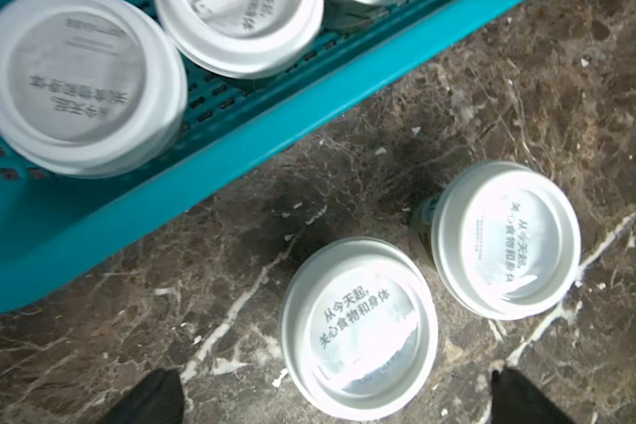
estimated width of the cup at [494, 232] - 7 centimeters
